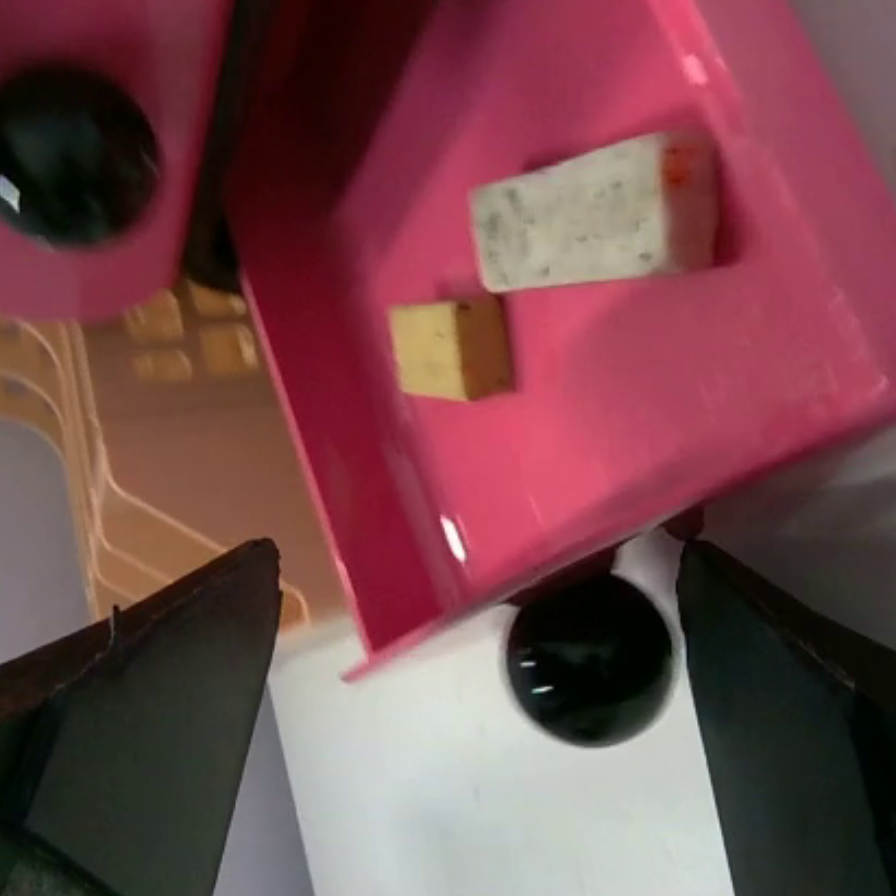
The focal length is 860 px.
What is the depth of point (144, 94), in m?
0.154
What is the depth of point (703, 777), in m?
0.165
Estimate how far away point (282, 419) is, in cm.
25.5
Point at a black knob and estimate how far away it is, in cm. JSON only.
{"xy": [64, 147], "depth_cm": 13.6}
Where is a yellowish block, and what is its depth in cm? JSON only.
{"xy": [452, 352], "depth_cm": 18.4}
